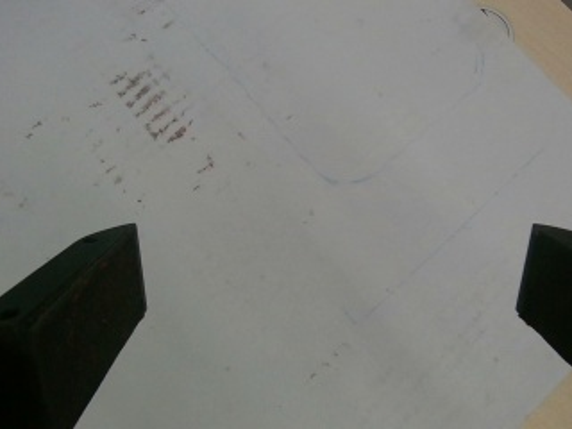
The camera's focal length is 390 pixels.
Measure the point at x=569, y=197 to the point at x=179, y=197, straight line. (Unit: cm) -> 29.6
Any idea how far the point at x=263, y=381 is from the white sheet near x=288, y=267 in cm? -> 7.8
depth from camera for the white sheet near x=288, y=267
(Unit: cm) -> 27.6
